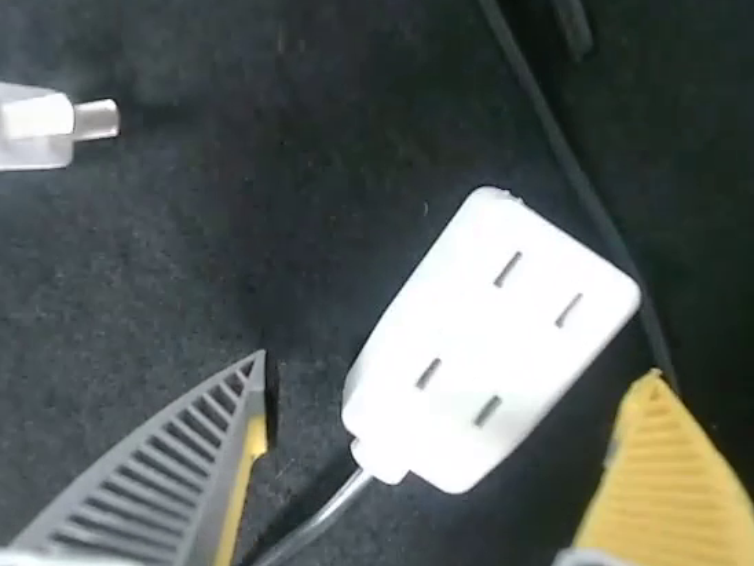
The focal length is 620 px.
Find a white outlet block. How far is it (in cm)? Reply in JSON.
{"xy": [509, 306], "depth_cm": 10.4}
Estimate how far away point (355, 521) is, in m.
0.14
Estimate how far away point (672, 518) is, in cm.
8.6
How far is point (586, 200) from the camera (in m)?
0.12
